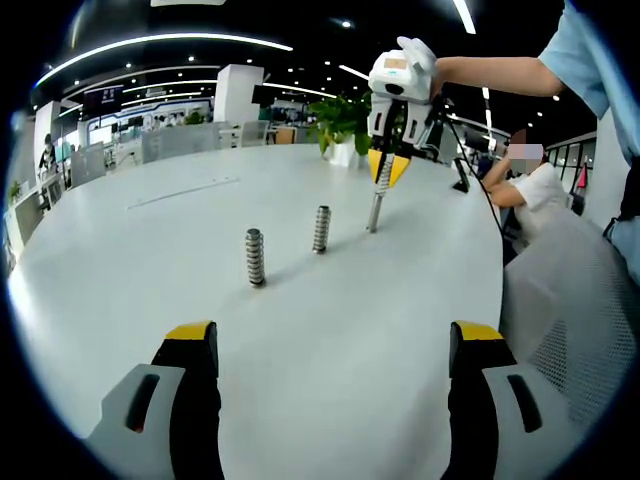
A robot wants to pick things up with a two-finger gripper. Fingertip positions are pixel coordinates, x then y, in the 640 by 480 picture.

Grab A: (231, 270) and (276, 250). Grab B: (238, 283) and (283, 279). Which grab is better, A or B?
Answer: A

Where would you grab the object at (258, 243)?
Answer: [[224, 265], [287, 255]]

